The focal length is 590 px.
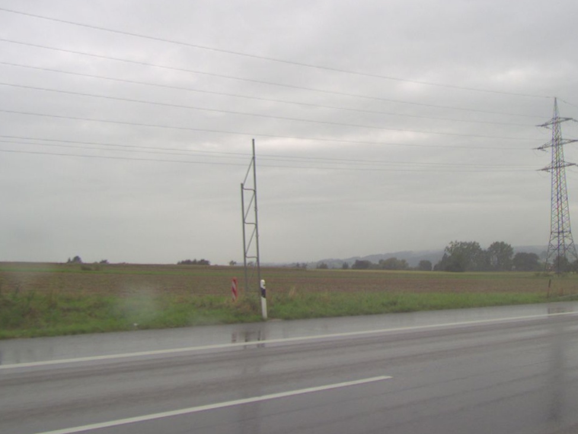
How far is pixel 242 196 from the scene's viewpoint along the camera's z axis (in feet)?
58.4

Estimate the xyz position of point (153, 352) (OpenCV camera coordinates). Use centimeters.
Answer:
(-229, 221, 992)

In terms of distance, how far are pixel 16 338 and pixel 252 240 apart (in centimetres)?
758

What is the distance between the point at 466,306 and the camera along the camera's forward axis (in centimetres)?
2115

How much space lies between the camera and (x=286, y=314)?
16413 millimetres

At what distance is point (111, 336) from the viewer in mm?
12351

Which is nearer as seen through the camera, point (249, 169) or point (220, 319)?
point (220, 319)

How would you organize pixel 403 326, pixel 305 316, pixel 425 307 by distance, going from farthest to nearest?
pixel 425 307
pixel 305 316
pixel 403 326

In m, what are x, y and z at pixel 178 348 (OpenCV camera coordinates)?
(-1.95, 2.25, 10.38)

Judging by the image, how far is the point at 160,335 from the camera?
12333 mm

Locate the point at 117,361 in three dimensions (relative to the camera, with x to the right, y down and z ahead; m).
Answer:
(-2.58, 2.11, 8.89)

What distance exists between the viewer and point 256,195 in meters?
18.0

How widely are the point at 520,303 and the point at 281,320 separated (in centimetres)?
1207

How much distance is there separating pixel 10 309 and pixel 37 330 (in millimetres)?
2923

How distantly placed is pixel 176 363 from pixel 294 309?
8522 millimetres

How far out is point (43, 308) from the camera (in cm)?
1588

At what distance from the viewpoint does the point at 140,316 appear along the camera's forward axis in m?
14.9

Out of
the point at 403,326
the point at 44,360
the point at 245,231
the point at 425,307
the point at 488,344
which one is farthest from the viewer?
the point at 425,307

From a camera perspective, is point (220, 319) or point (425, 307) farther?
point (425, 307)

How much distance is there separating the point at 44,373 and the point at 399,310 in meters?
12.8

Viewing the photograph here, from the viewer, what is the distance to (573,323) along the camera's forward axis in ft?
47.9

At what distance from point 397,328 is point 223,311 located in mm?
5174
